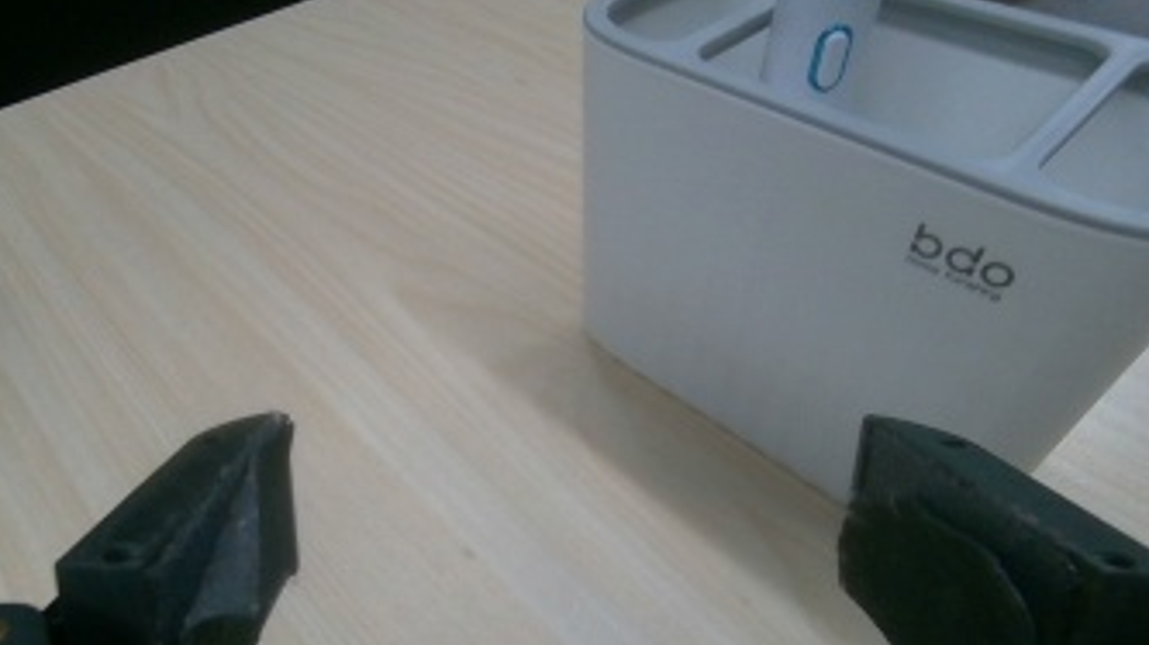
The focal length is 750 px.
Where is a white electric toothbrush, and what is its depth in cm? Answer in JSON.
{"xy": [812, 74], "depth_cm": 18.6}
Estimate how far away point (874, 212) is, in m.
0.16
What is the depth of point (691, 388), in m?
0.24
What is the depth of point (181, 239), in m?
0.33
